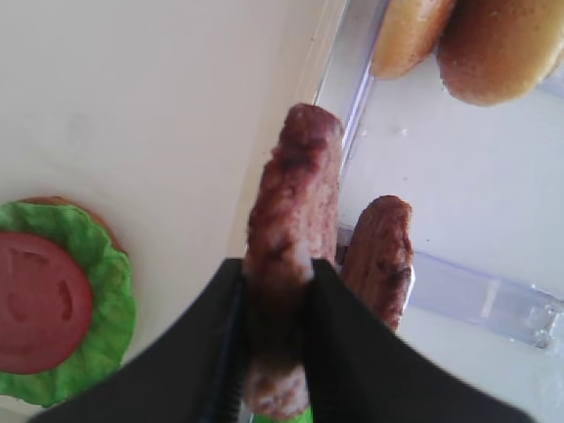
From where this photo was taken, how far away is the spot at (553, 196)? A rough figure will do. Approximately 29 centimetres.
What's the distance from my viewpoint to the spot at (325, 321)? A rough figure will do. I'd estimate 9 centimetres.
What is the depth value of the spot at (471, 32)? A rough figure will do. It's roughly 21 centimetres from the lens.
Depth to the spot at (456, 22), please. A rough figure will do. That's 22 centimetres.
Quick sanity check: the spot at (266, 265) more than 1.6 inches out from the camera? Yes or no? Yes
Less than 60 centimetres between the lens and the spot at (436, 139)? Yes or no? Yes
